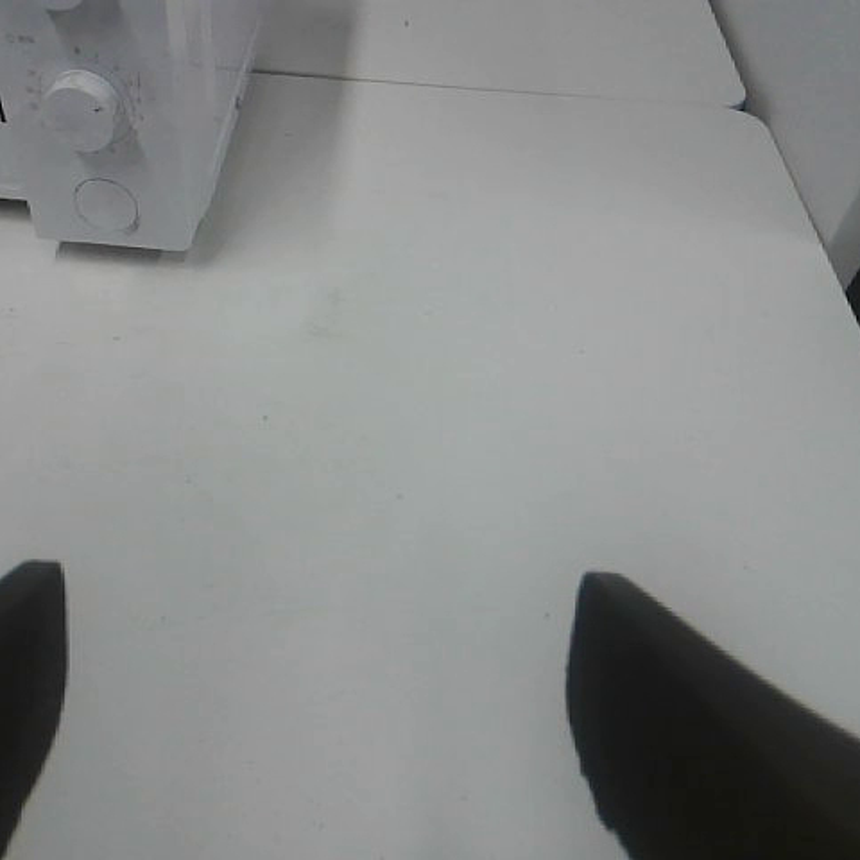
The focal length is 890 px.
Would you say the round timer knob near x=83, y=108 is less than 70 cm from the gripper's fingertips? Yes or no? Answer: Yes
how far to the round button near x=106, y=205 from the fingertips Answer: 429 mm
